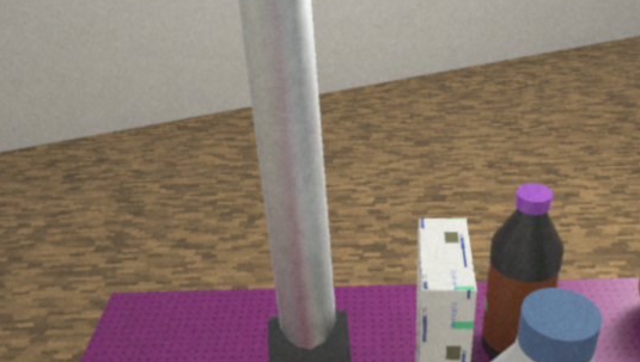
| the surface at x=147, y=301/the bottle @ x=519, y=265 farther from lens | the surface at x=147, y=301 |
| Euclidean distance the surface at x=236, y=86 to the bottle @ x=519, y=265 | 245 centimeters |
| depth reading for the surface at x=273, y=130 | 41 centimeters |
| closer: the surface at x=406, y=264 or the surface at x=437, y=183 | the surface at x=406, y=264 |
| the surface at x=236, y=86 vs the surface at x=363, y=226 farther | the surface at x=236, y=86 |
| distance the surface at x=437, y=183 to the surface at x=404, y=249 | 41 centimeters |
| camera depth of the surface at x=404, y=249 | 196 centimeters |
